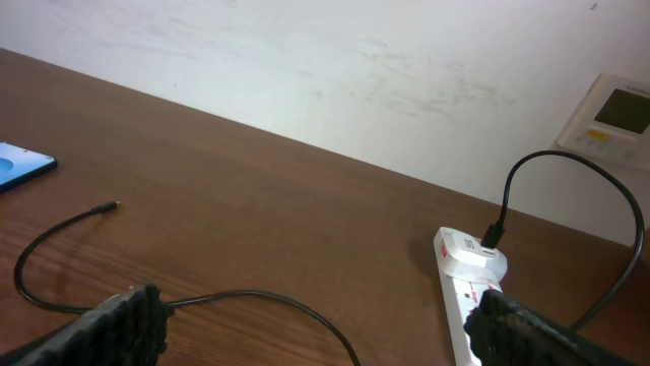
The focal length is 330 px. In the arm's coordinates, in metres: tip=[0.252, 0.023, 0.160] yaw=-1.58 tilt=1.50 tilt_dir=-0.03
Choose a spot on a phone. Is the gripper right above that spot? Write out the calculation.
Phone: pixel (25, 164)
Going straight down, the gripper lands: below the image
Gap right in the image ≈ -0.297 m
Gap up in the image ≈ 0.256 m
Image right, in the arm's axes = (cos(yaw), sin(yaw)) = (cos(-1.58), sin(-1.58)) = (-0.009, -1.000)
Image up, in the arm's axes = (-sin(yaw), cos(yaw)) = (1.000, -0.009)
Move = gap right × image right + gap up × image up = -0.297 × (-0.009, -1.000) + 0.256 × (1.000, -0.009) = (0.259, 0.295) m
New position = tip + move = (0.252, 0.023) + (0.259, 0.295) = (0.511, 0.318) m
Distance to move = √(0.259² + 0.295²) = 0.393 m
Lined up (within 0.02 m)? 0.393 ≥ 0.02, so no
